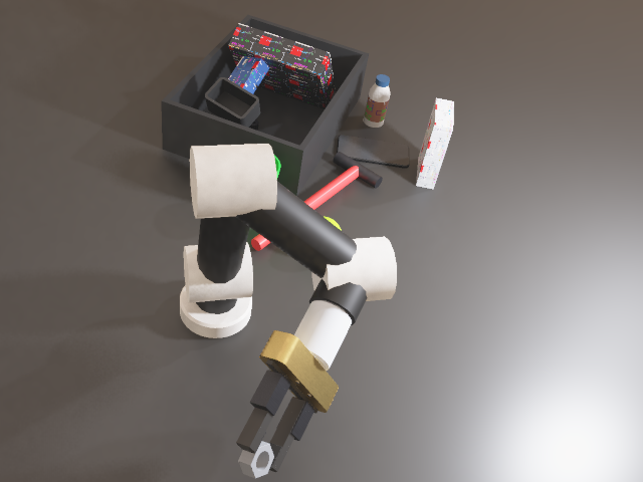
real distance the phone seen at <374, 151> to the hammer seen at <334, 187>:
0.18 metres
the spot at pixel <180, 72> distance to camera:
1.71 metres
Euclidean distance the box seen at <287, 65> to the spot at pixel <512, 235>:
0.58 metres
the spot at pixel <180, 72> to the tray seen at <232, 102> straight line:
0.29 metres
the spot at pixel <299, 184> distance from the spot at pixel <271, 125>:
0.23 metres
